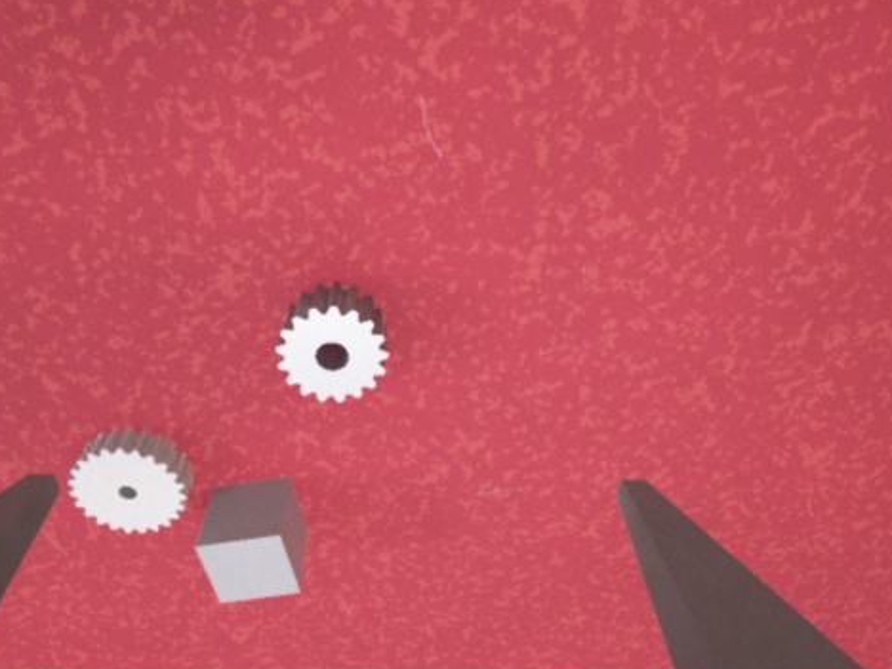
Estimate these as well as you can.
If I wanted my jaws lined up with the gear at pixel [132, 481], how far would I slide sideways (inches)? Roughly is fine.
left: 3 in

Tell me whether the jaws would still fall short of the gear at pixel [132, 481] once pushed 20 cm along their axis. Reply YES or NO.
NO

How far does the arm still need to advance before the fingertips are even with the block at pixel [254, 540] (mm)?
67 mm

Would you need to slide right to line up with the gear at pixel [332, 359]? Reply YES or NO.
NO

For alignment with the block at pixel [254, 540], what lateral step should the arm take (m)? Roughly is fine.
left: 0.04 m

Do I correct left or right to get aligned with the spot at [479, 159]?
right

